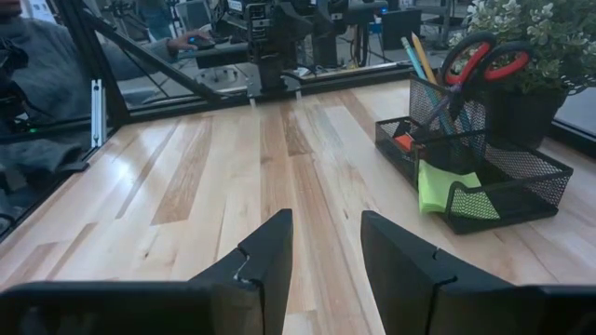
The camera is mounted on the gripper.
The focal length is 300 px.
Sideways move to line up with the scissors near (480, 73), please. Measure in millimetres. 181 mm right
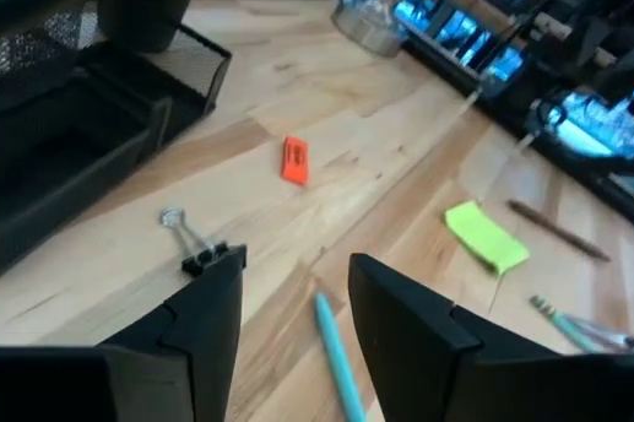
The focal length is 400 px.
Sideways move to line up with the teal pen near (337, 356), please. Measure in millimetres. 31 mm right
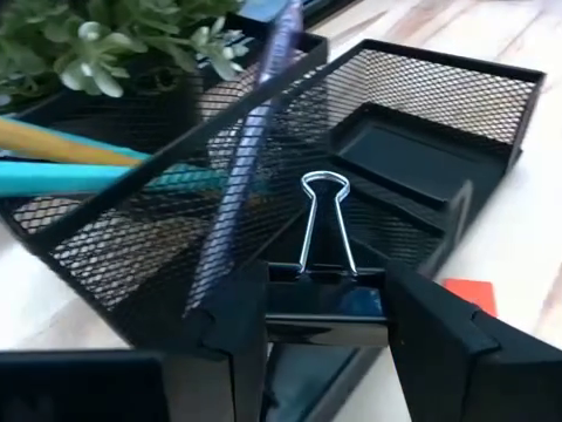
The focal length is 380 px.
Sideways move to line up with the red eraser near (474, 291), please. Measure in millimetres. 66 mm right
